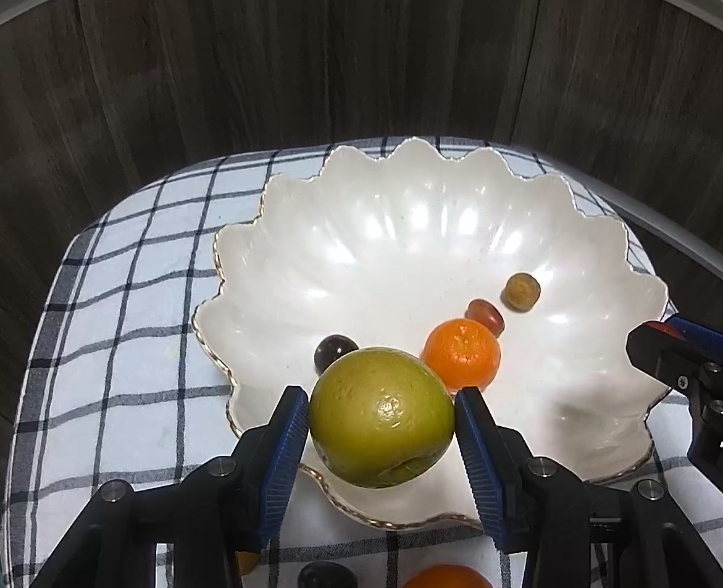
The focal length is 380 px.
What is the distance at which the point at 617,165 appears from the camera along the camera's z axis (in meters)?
0.44

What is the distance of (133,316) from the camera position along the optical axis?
257mm

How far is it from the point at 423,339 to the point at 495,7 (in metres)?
0.49

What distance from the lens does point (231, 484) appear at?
0.07 metres

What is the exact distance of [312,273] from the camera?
27.1 cm

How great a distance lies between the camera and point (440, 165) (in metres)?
0.30

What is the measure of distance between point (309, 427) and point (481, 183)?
0.25 metres

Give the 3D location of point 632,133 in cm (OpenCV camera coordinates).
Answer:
(37.7, -22.9, 39.8)

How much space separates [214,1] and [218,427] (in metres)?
0.55

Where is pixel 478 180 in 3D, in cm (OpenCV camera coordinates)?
(9.6, -9.4, 29.2)

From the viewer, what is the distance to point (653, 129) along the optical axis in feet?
1.22

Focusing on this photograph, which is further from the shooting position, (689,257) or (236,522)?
(689,257)

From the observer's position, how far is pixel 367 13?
52.5 cm

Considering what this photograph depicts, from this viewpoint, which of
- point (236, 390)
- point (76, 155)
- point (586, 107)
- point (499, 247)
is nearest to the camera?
point (236, 390)

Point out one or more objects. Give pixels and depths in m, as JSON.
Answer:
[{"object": "large yellow-green fruit", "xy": [381, 417], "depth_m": 0.102}, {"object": "white scalloped bowl", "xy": [423, 225], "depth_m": 0.302}, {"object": "checked cloth", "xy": [126, 311], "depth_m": 0.260}, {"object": "dark grape", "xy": [327, 584], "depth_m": 0.136}]

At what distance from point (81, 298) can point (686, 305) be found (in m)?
0.82

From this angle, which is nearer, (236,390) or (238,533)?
(238,533)

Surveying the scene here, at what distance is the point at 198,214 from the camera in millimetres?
337
